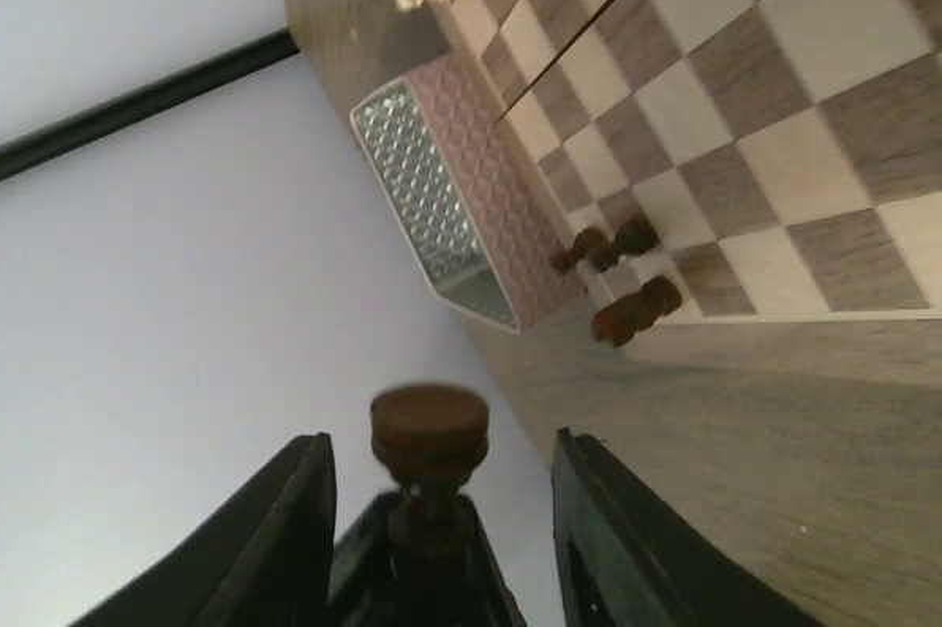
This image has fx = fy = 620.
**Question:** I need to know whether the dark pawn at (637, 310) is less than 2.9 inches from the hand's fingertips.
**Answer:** No

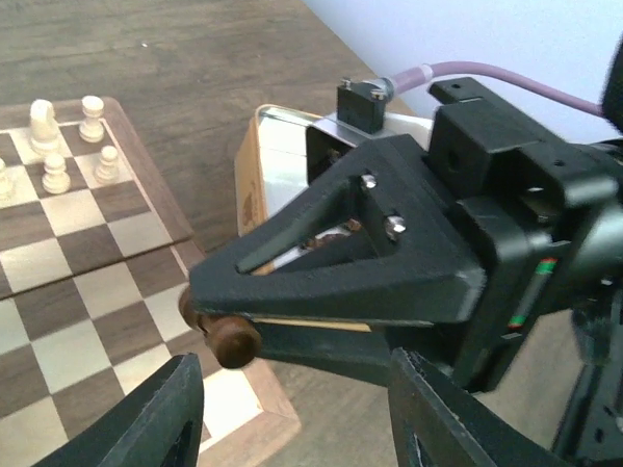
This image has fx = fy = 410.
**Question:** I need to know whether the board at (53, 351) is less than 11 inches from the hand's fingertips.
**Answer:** Yes

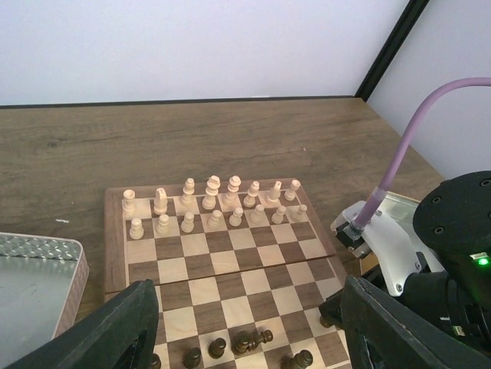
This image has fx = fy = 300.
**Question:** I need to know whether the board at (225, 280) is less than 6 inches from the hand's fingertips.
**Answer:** No

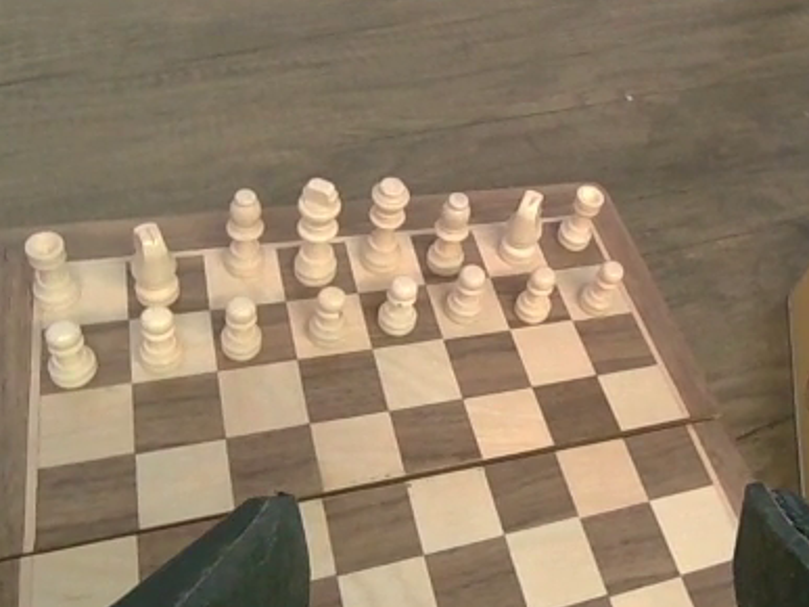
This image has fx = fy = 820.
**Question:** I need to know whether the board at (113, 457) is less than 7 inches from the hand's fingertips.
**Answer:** No

